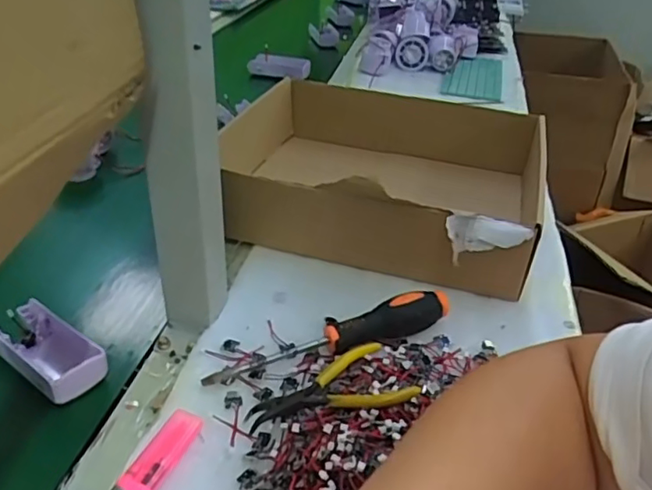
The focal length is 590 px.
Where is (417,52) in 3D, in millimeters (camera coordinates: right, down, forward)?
(160, -336, 1025)

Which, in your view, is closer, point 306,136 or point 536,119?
point 536,119

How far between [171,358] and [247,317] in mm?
69

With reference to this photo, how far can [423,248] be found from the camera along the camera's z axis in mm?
519

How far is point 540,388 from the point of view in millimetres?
280

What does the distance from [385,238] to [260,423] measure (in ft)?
0.67

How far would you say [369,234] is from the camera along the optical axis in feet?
1.72

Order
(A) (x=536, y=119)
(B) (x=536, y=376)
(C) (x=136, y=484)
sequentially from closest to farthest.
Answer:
(B) (x=536, y=376), (C) (x=136, y=484), (A) (x=536, y=119)

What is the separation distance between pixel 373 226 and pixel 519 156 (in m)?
0.28

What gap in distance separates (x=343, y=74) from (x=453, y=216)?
674 mm

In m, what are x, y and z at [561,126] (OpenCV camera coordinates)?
(0.544, -0.273, 1.354)

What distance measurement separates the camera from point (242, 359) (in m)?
0.45

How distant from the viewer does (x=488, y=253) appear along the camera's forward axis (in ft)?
1.62

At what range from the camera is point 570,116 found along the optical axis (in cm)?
134.7

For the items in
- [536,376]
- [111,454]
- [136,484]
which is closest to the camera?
[536,376]

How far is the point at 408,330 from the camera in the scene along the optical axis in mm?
468

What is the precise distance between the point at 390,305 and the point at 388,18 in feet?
2.72

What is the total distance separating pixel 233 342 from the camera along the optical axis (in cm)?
45.9

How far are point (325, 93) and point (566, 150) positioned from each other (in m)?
0.87

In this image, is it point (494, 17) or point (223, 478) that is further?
point (494, 17)

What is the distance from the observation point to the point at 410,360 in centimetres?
44.6

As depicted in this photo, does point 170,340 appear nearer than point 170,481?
No

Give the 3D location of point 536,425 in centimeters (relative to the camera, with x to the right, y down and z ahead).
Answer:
(9.2, 7.8, 25.4)
